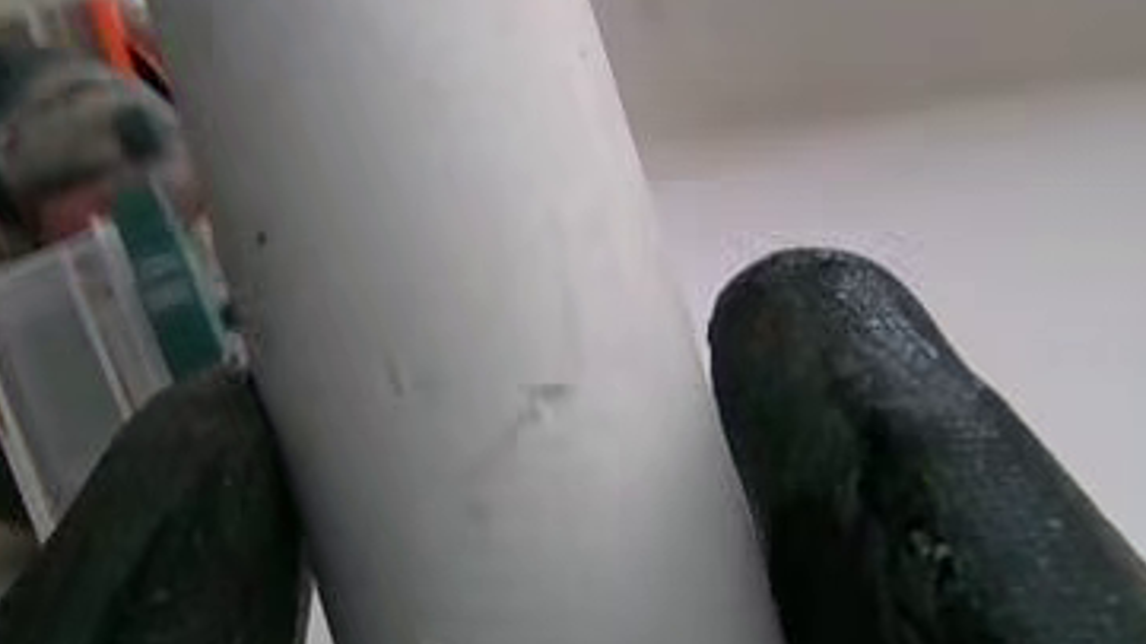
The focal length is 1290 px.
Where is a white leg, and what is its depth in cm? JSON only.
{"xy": [474, 356], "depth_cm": 7.7}
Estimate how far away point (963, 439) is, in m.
0.067
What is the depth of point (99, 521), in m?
0.073
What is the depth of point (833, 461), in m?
0.072
